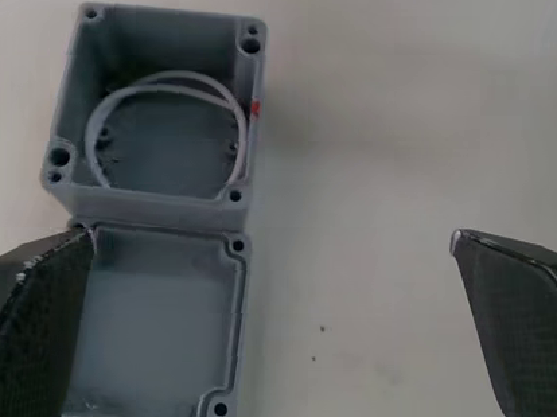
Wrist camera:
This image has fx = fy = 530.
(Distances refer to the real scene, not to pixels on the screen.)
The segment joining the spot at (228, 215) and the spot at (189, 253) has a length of 0.030m.
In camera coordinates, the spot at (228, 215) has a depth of 0.199m.
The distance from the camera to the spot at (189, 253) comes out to 0.218m.
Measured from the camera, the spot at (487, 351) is 0.094m away.
